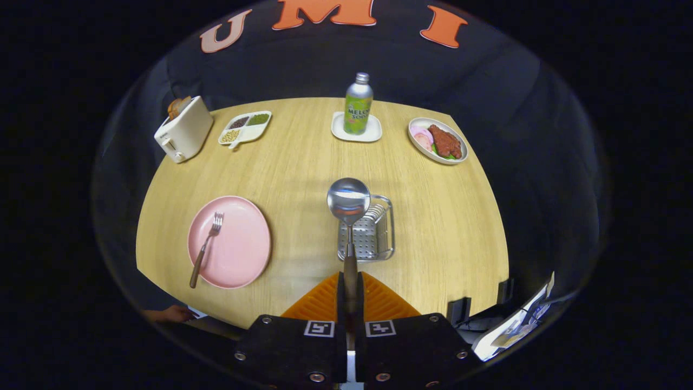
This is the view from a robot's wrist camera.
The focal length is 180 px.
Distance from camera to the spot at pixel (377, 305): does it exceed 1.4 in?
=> yes
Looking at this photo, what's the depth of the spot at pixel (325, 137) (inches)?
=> I'd say 16.9 in.
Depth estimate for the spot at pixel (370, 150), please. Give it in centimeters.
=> About 41.7 cm from the camera.
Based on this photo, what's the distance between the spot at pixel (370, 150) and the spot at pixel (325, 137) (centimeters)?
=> About 12.4 cm apart.
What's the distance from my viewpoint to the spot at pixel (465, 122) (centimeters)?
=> 62.5 cm.
